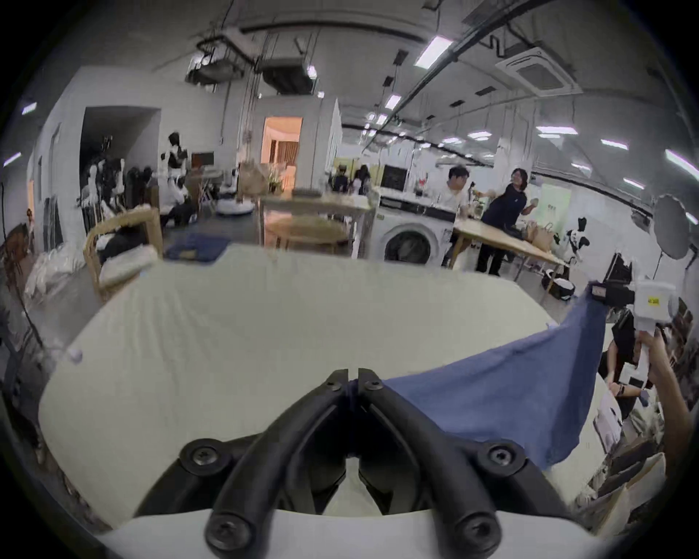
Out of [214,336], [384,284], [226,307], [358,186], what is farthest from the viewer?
[358,186]

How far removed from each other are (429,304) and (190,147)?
563.1cm

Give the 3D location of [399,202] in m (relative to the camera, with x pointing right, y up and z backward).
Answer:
(0.320, 0.505, -1.263)

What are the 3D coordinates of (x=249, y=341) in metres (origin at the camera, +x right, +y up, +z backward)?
(-0.242, -0.148, -0.448)

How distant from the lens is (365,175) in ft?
17.421

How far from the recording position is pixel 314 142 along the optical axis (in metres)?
4.950

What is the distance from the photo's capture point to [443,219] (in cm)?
131.5

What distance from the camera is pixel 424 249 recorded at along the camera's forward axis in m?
1.448

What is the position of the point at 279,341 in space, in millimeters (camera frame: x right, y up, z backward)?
(-170, -149, -471)

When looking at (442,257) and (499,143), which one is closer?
(442,257)

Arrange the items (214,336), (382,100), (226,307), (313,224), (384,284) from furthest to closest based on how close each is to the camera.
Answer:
(382,100) → (313,224) → (384,284) → (226,307) → (214,336)

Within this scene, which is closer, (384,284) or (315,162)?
(384,284)

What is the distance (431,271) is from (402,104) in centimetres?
731.5

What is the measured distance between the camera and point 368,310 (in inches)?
25.38

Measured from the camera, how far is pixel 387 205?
4.173 ft

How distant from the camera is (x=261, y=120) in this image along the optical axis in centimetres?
445.2

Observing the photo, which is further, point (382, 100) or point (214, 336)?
point (382, 100)

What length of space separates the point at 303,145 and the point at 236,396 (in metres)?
6.262

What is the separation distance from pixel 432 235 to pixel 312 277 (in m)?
0.994

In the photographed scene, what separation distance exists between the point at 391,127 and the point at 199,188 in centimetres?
676.8

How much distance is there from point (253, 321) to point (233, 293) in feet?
0.499

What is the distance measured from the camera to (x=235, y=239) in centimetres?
238.8

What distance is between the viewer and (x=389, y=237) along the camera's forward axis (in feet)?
4.554
